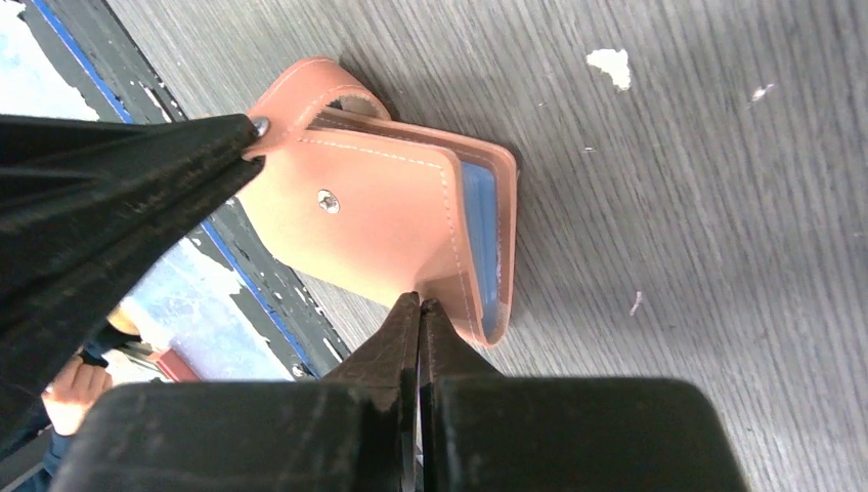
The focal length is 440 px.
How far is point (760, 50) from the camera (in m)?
0.077
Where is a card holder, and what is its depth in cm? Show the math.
Location: (378, 200)
Opposite edges: (258, 141), (513, 247)
Apparent span = √((513 - 258)² + (247 - 141)²) = 276 px
Real span ≈ 8.0 cm
Distance from the camera = focal length · real span / apparent span = 440 · 8.0 / 276 = 12.8 cm
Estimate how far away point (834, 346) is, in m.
0.099
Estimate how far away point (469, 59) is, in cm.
11.1
